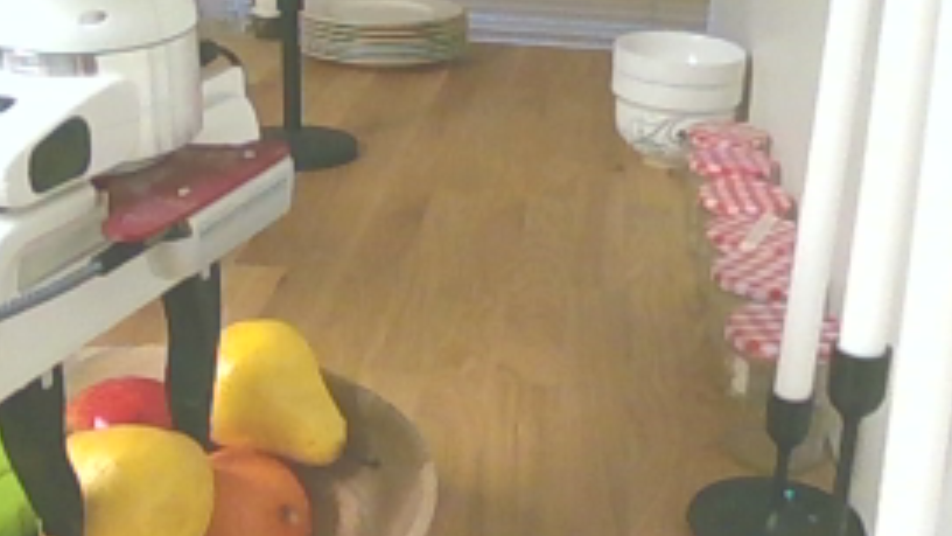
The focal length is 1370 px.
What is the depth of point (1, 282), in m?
0.506
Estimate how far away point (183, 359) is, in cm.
64.3
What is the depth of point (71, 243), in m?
0.541
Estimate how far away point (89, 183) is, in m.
0.525
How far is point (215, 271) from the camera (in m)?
0.642
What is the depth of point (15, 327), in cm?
51.8
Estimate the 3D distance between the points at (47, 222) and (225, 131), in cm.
11.4
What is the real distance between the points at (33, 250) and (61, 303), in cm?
2.7
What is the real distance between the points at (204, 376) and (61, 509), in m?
0.099
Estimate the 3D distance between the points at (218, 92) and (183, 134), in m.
0.072
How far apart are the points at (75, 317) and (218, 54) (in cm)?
14.1
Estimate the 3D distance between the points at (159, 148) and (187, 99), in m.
0.023
